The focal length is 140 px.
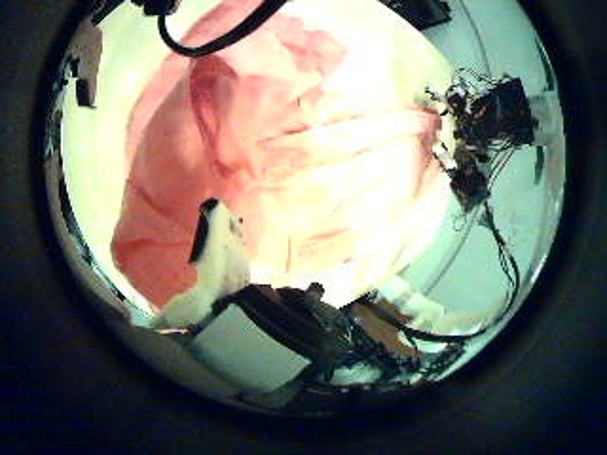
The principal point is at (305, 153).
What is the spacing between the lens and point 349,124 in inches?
6.52

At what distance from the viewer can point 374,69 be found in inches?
7.00

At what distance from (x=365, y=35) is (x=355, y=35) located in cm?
2.1

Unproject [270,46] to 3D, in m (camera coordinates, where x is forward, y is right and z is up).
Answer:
(0.125, -0.037, 0.112)

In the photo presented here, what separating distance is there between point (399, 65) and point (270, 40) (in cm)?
21.7

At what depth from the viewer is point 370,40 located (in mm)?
169

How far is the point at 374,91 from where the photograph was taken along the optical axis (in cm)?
18.3

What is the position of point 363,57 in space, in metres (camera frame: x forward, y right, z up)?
(0.168, 0.080, 0.134)

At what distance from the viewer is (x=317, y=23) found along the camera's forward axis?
5.43 inches

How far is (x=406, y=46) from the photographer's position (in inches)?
7.91

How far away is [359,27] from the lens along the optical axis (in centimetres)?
15.9

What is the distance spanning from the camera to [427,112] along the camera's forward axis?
0.239m

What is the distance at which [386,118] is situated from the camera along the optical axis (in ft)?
0.653

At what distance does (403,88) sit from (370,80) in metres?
0.084

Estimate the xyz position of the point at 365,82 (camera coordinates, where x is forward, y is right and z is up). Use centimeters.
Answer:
(17.5, 8.1, 9.7)
